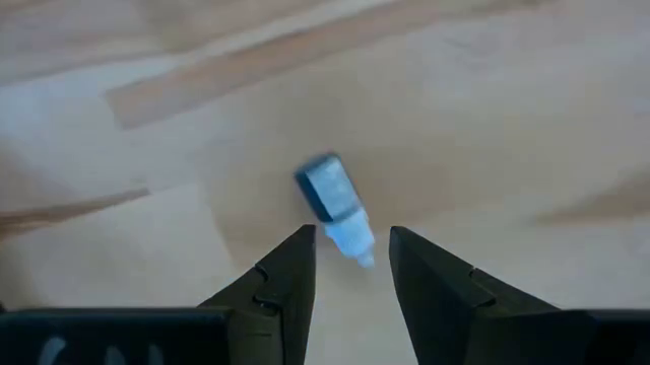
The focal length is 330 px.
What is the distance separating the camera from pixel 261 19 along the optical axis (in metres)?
0.122

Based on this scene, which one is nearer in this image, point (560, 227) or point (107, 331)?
point (107, 331)

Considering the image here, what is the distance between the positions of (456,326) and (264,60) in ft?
0.361

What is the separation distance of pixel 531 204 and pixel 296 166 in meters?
0.107

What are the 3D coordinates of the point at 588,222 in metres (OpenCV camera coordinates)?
(0.121, 0.017, 0.151)

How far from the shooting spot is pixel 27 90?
124 mm

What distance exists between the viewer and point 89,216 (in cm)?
13.9

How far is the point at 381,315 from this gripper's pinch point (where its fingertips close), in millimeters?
68

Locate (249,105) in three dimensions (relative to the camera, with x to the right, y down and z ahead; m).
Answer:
(-0.031, -0.032, 0.130)

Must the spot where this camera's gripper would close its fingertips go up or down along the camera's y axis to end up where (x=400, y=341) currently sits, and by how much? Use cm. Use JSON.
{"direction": "down", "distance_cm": 5.9}

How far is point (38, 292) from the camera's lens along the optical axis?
147mm

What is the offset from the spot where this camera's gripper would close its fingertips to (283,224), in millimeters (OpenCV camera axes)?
(-29, -2, 35)

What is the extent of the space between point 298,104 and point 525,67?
0.304 feet

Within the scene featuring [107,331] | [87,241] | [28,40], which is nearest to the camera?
[107,331]

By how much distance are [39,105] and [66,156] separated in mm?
21

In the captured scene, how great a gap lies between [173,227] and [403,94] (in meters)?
0.112

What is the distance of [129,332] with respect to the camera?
35 millimetres

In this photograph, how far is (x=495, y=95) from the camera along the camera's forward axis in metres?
0.134

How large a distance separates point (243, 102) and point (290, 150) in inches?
1.04

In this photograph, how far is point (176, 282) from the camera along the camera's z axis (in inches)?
5.87

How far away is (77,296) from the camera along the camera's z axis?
14.8 centimetres

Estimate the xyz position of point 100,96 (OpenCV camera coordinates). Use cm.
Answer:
(-8.8, -3.5, 12.6)

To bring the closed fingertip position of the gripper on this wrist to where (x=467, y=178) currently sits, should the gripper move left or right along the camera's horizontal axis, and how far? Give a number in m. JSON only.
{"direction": "right", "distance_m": 0.051}

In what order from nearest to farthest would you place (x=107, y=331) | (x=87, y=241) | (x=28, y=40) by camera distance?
(x=107, y=331)
(x=28, y=40)
(x=87, y=241)

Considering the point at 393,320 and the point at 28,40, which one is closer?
the point at 28,40

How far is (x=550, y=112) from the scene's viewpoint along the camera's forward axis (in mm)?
136

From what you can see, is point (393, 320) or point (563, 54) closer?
point (563, 54)
